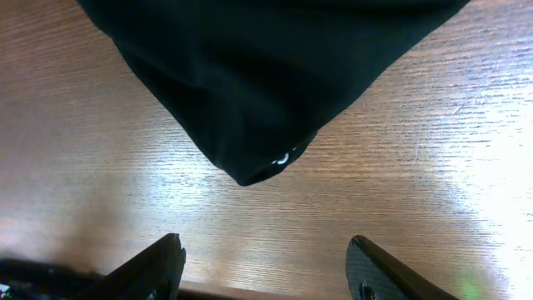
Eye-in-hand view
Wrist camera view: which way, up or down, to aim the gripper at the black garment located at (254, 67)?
Up.
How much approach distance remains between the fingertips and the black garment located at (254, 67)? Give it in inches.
1.9 inches.
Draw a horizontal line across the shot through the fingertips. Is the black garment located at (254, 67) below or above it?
Above.
